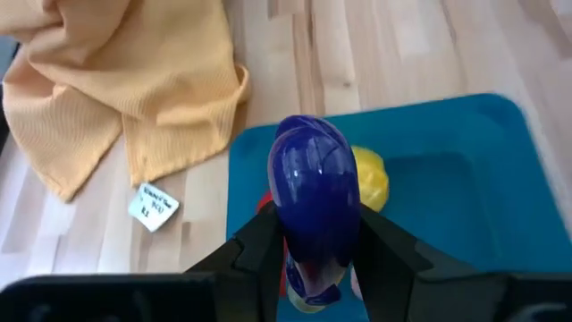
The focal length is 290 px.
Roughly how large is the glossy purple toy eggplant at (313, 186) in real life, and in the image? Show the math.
Real span ≈ 6.3 cm
Opposite edges: (302, 115), (333, 300)
Span in the image = √((333 − 302)² + (300 − 115)²) = 188 px
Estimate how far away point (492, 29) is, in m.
0.275
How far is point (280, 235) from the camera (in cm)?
8.3
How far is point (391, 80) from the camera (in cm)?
28.1
